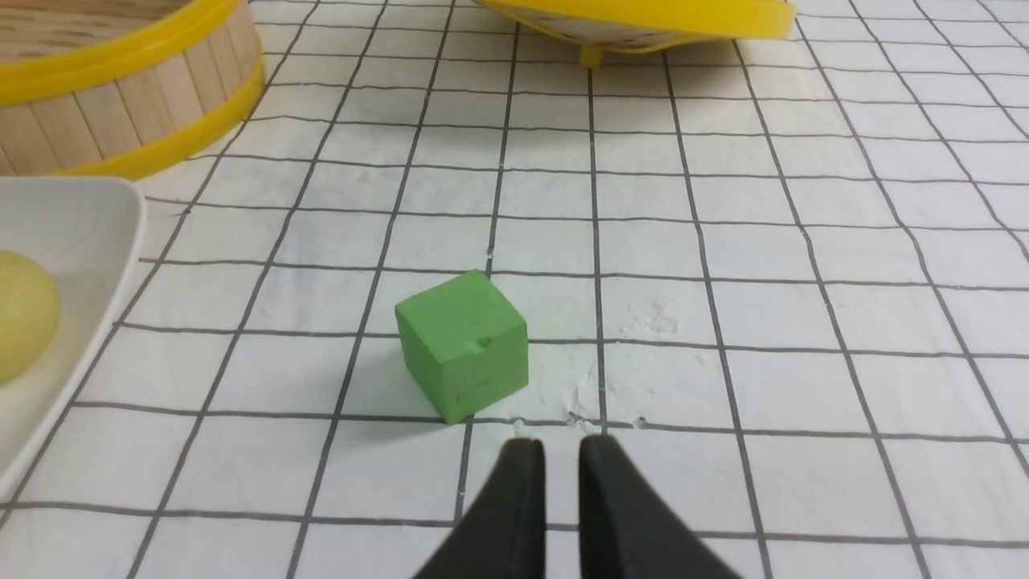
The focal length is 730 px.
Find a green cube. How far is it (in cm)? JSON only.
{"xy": [464, 345], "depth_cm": 24.4}
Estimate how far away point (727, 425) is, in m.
0.265
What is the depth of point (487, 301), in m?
0.258
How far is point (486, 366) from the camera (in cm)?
25.3
